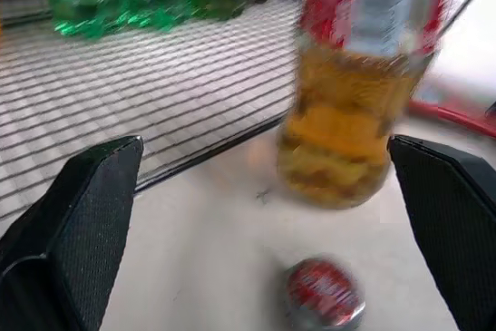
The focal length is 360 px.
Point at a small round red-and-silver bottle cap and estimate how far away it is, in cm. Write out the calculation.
Location: (324, 297)
Opposite edges: (283, 297), (363, 297)
Size in the image = 363 - 283 = 80 px
Actual size ≈ 2.7 cm
Distance from the camera = focal length × actual size / size in the image = 360 × 2.7 / 80 = 12.2 cm
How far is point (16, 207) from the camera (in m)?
0.15
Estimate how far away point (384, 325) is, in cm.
11.6
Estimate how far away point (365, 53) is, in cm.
12.5
